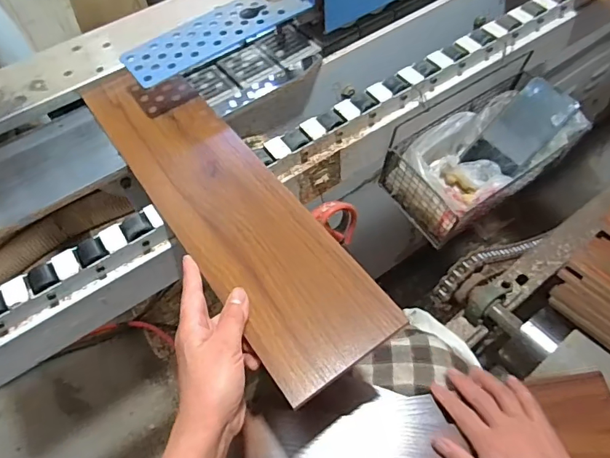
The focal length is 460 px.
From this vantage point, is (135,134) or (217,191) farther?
(135,134)

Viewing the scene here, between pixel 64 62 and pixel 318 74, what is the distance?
1.094 feet

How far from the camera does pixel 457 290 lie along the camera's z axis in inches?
26.79

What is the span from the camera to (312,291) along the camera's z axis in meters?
0.401

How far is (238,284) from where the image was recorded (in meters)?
0.409

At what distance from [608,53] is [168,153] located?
3.823 ft

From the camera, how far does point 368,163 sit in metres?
0.853

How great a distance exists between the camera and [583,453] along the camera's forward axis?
48.6 centimetres

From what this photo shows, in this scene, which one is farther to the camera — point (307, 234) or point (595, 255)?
point (595, 255)

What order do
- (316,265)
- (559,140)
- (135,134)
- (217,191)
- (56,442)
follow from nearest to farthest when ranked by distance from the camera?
(316,265) → (217,191) → (135,134) → (559,140) → (56,442)

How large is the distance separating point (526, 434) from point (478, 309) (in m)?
0.254

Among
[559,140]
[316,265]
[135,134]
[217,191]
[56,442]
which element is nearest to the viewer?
[316,265]

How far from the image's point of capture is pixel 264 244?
430 millimetres

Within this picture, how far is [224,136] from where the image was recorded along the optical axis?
1.697 ft

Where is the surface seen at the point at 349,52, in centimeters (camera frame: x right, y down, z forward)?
(6.3, -24.8, 64.8)

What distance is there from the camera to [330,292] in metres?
0.399

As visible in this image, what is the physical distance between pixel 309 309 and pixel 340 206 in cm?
24.4

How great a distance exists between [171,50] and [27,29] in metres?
1.952

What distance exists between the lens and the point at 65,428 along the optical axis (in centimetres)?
125.1

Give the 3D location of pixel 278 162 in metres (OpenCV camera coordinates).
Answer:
(-0.030, -0.075, 0.521)

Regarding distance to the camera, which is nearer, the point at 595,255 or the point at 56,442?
the point at 595,255

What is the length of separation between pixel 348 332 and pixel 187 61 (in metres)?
0.354

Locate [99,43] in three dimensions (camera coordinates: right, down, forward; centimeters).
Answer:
(-27.6, -25.0, 62.1)
